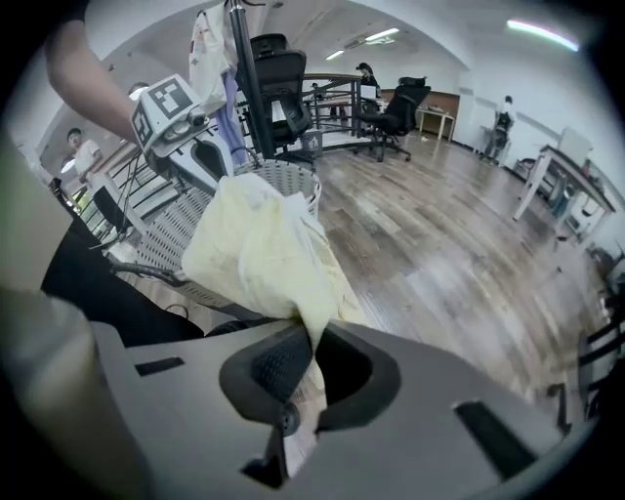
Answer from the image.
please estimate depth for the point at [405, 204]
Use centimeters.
83.9
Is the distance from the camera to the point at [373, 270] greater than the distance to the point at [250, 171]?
yes
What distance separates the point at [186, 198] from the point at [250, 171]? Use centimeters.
21.3
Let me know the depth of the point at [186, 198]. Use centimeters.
34.3
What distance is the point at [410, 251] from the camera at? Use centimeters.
60.8
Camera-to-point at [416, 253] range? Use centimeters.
59.7
